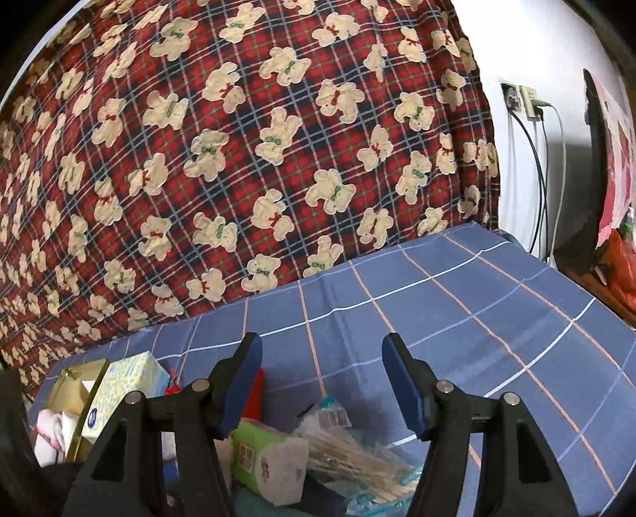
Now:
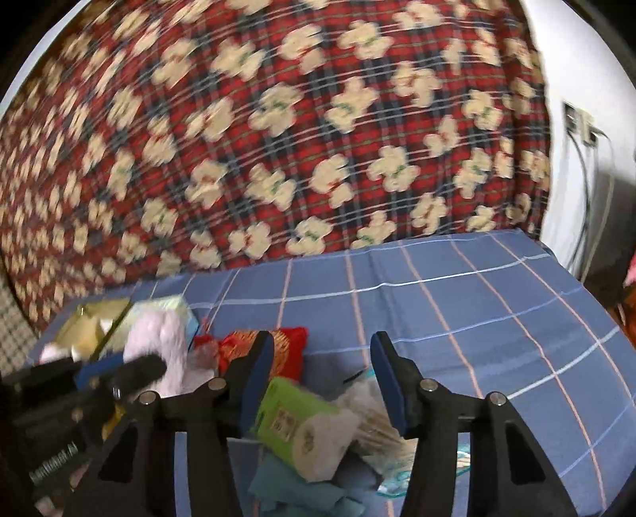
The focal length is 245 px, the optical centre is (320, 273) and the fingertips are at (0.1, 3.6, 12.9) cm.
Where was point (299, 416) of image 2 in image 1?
[256, 449]
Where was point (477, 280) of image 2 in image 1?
[431, 286]
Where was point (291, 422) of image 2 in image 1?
[251, 456]
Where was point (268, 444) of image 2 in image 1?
[237, 477]
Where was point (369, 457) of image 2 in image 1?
[329, 484]
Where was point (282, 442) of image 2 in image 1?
[247, 474]
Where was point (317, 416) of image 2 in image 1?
[272, 445]
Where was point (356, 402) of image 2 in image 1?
[308, 435]
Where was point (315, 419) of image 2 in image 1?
[269, 448]
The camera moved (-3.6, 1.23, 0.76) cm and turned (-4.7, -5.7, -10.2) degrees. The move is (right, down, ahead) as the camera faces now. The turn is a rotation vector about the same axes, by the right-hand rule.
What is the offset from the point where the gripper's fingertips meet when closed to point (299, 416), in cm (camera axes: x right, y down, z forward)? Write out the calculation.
Same point in image 1: (256, 449)
Lens distortion: too large to triangulate
Depth ≈ 12.8 cm
Right of the camera ≈ -1.3 cm
Down from the camera ≈ 8.5 cm
From the fingertips = (right, down, depth) - fingertips = (-1.3, 8.5, 12.8) - (0.1, 3.6, 12.9) = (-1.4, 4.9, -0.1) cm
Between the fingers? no
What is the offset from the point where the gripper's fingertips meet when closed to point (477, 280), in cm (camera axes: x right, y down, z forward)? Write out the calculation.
Same point in image 1: (431, 286)
Lens distortion: too large to triangulate
Depth ≈ 27.4 cm
Right of the camera ≈ 20.5 cm
Down from the camera ≈ 0.9 cm
From the fingertips = (right, down, depth) - fingertips = (20.5, 0.9, 27.4) - (0.1, 3.6, 12.9) = (20.4, -2.7, 14.5) cm
Between the fingers? no
